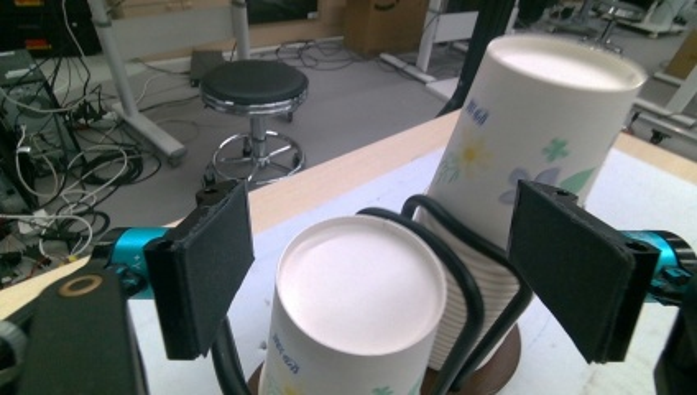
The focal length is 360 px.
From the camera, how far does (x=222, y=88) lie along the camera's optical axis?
997mm

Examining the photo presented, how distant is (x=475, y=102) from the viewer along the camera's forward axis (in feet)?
0.45

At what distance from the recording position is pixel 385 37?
7.992 feet

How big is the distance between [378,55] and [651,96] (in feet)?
5.93

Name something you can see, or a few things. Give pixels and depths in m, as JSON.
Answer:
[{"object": "top cup", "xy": [354, 303], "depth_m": 0.110}]

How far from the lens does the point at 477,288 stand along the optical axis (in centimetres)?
12.9

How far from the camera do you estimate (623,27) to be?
373.7 centimetres

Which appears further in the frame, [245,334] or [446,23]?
[446,23]

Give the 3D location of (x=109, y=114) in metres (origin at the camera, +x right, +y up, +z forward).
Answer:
(-1.044, 0.361, 1.543)

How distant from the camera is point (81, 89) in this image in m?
1.69

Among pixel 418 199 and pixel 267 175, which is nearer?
pixel 418 199

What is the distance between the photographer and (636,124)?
6.262ft

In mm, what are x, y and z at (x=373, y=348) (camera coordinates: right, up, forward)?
(7, -42, 100)

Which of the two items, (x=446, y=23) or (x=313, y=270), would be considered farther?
(x=446, y=23)

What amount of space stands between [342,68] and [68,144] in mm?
1568

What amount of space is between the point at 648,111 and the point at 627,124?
1.324 ft

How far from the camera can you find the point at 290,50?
2470 millimetres

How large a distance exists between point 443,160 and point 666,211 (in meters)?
0.38
